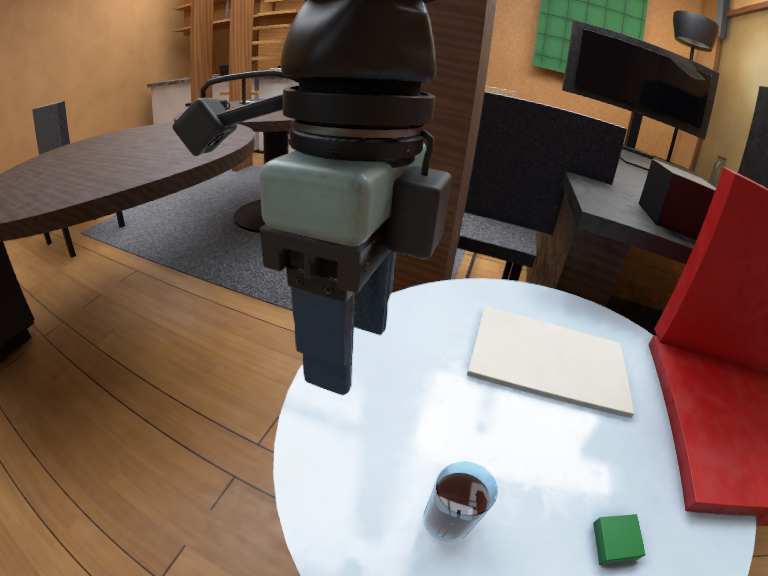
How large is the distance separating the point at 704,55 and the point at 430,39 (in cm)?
502.4

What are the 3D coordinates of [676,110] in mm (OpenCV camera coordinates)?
(2285, -1387, 2076)

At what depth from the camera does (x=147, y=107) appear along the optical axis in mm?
4216

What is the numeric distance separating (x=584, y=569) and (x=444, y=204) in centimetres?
50.9

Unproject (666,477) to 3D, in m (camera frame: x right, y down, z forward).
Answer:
(0.484, 0.325, 0.458)

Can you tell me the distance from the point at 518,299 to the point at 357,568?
0.703 meters

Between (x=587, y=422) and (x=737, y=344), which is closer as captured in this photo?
(x=587, y=422)

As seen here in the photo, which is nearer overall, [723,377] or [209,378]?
[723,377]

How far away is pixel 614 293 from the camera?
1978 millimetres

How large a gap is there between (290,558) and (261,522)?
0.129 metres

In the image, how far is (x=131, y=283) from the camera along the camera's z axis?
165.2cm

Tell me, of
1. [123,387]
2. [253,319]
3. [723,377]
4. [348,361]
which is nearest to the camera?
[348,361]

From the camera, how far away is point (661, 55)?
1915mm

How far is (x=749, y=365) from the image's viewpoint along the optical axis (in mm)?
635

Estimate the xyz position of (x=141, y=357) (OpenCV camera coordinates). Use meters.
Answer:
(-0.960, 0.275, 1.257)

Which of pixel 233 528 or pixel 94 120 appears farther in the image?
pixel 94 120

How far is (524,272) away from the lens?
207.6 centimetres

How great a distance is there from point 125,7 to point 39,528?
5577 millimetres

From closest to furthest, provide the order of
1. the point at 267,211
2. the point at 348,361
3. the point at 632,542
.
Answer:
the point at 267,211, the point at 348,361, the point at 632,542

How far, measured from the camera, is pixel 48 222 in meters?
0.635

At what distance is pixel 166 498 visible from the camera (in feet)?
2.705

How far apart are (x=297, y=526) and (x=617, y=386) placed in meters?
0.622

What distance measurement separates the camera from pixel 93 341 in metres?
1.277
